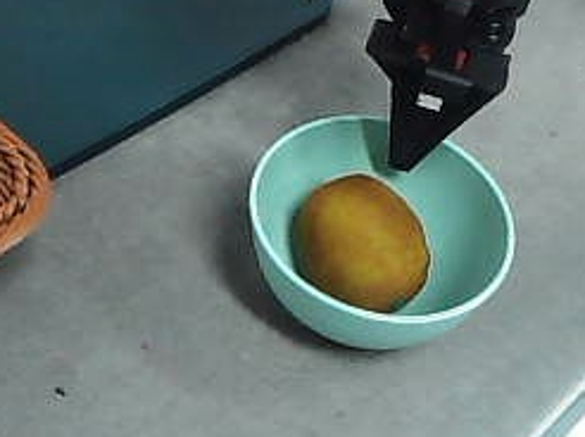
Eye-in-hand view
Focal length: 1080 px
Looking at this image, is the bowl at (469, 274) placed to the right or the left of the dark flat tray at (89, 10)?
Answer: Right.
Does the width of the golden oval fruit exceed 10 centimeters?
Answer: No.
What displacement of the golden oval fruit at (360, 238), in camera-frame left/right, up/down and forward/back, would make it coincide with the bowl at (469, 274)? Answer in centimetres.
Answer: Right 5.1 centimeters, down 1.6 centimeters, forward 0.9 centimeters.
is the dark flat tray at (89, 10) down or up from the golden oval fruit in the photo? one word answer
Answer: Up.
